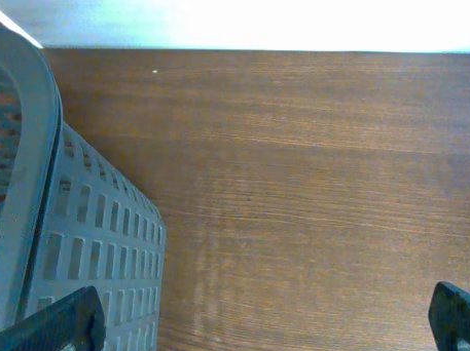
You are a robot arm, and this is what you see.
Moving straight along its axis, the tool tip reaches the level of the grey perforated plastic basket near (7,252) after 5.4 centimeters.
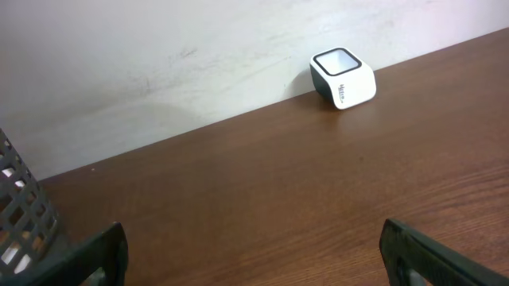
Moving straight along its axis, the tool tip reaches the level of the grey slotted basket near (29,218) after 18.5 centimeters.
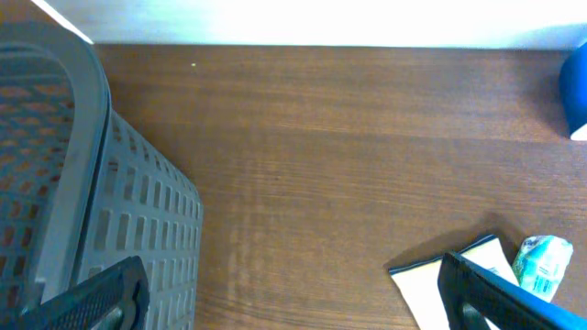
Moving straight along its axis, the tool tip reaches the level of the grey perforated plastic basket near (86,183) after 7.3 centimeters.
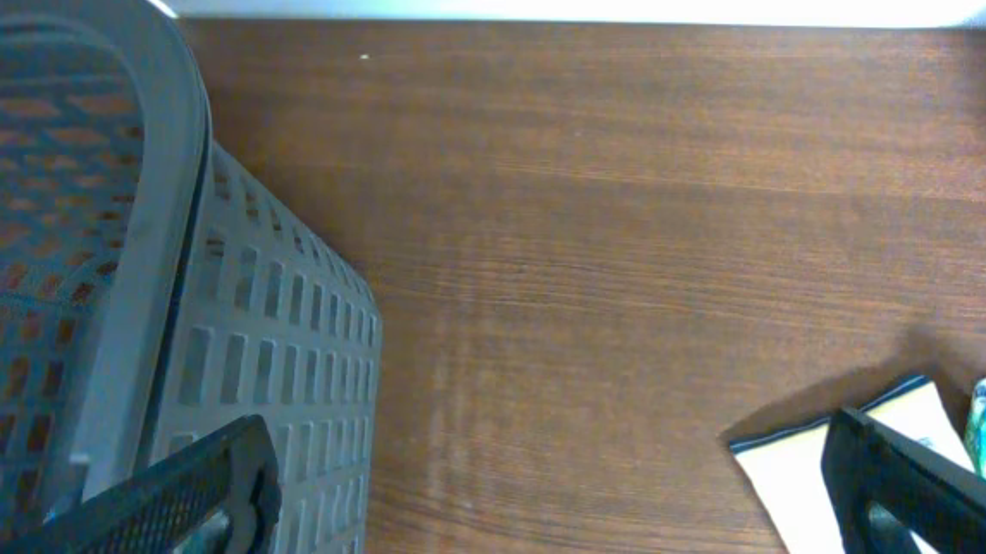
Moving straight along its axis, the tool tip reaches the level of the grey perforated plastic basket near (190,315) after 8.9 centimeters.
